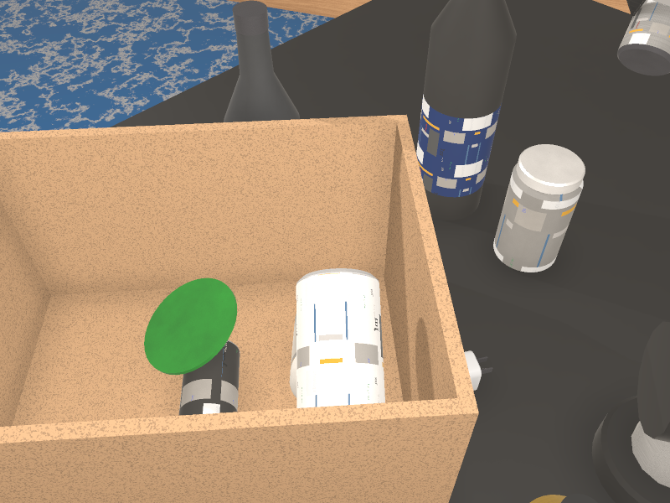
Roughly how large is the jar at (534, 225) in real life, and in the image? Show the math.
Real size ≈ 14.6 cm
Edge pixels: (523, 270), (556, 145)
Size in the image = √((556 - 523)² + (270 - 145)²) = 129 px
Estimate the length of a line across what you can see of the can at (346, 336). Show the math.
Real size ≈ 6.3 cm
Edge pixels: (296, 339), (381, 335)
Size in the image = √((381 - 296)² + (339 - 335)²) = 85 px
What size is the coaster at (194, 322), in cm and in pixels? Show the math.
Real size ≈ 10.4 cm
Edge pixels: (152, 365), (229, 288)
Size in the image = √((229 - 152)² + (365 - 288)²) = 109 px
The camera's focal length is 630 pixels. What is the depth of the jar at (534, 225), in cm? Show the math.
Depth = focal length · real size / size in the image = 630 · 14.6 / 129 = 71.3 cm
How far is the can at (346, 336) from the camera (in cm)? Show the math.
Depth = focal length · real size / size in the image = 630 · 6.3 / 85 = 46.7 cm
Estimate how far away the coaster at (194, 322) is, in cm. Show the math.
Depth = focal length · real size / size in the image = 630 · 10.4 / 109 = 60.1 cm
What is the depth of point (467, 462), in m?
0.581
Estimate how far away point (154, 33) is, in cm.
285.7
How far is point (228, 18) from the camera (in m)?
2.949
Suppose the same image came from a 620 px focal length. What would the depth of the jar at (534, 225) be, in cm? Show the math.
Depth = focal length · real size / size in the image = 620 · 14.6 / 129 = 70.2 cm
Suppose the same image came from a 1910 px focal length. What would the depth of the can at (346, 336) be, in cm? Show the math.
Depth = focal length · real size / size in the image = 1910 · 6.3 / 85 = 141.6 cm
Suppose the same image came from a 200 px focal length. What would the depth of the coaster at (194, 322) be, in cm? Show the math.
Depth = focal length · real size / size in the image = 200 · 10.4 / 109 = 19.1 cm
